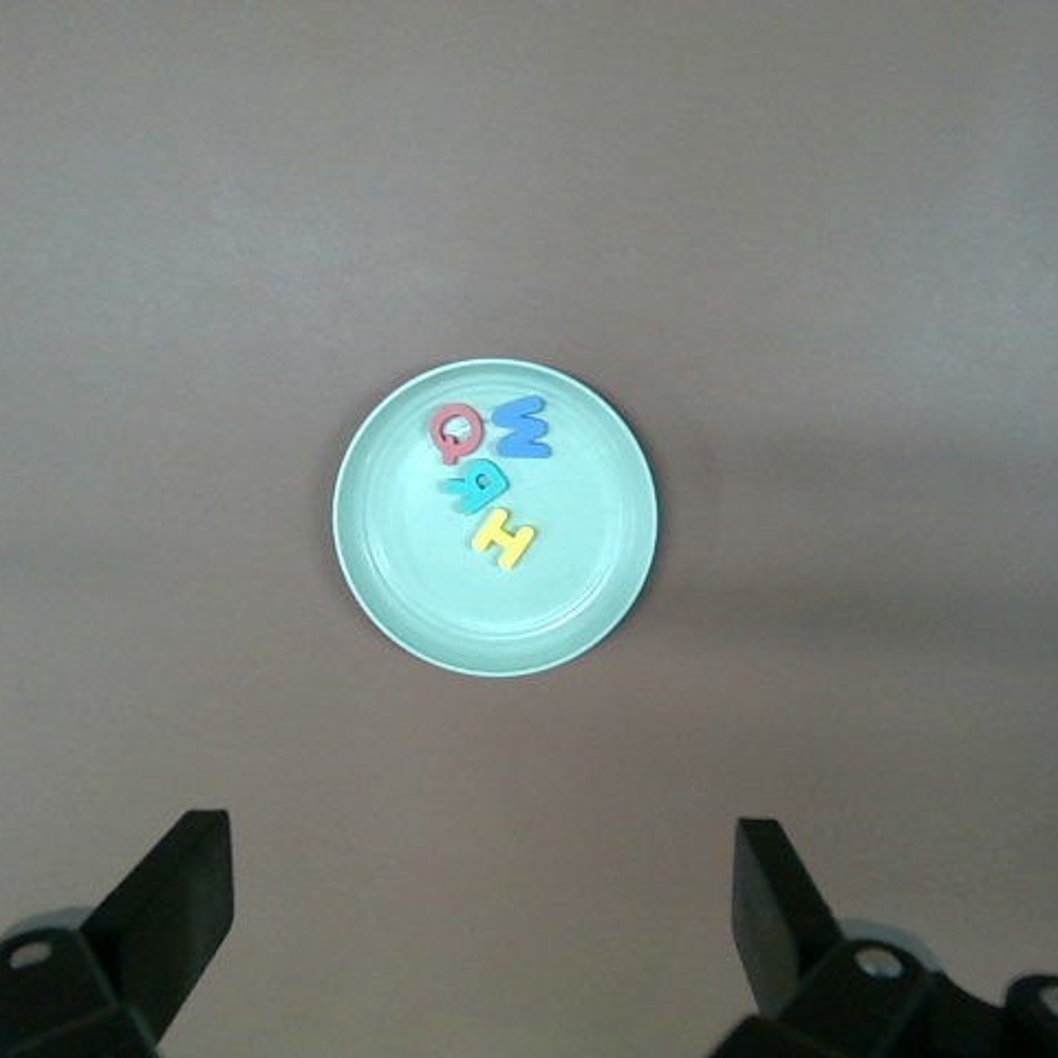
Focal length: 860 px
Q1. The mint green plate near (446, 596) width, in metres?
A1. 0.199 metres

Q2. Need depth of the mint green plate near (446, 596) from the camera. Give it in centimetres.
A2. 56.0 centimetres

